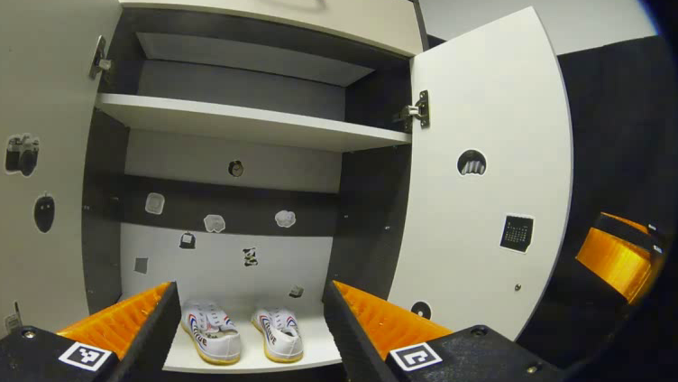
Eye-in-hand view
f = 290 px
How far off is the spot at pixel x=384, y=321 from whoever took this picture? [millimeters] around 112 millimeters
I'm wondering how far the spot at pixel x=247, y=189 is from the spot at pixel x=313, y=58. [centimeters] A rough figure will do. around 33 centimeters
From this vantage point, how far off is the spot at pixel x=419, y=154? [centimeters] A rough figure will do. around 42 centimeters
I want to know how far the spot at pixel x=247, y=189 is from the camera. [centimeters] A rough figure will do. around 59 centimeters
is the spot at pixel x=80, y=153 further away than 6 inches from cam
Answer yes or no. yes
